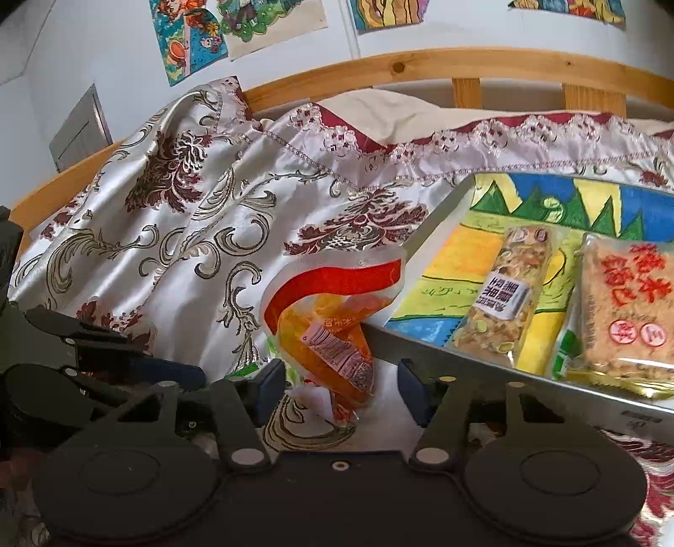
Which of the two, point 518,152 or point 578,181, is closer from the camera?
point 578,181

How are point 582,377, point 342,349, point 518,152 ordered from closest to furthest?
point 582,377, point 342,349, point 518,152

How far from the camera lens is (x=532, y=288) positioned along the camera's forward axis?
16.9cm

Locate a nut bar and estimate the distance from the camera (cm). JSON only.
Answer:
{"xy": [505, 290], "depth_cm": 17.7}

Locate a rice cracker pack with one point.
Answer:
(627, 311)

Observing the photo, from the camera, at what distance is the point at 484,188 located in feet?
1.075

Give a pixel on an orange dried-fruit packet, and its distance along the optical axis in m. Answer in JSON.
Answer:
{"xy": [332, 328], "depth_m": 0.158}

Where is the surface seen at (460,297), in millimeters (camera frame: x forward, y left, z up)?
(230, -91, -5)

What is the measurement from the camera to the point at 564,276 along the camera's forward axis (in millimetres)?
203

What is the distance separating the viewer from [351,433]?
169mm

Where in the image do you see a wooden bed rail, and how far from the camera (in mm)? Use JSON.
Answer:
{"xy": [421, 63], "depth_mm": 411}

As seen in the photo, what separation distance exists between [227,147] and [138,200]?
159mm

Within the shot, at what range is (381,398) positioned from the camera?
0.186 metres

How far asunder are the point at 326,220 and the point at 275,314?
0.284 meters

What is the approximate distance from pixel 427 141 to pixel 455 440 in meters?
0.448

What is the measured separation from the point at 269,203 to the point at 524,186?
0.995ft

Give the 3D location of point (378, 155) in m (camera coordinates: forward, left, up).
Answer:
(0.422, -0.052, 0.194)

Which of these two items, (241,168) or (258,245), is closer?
(258,245)

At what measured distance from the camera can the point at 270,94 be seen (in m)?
0.547

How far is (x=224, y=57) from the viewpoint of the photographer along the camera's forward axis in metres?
0.571

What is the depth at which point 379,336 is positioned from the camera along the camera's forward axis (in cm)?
18.6
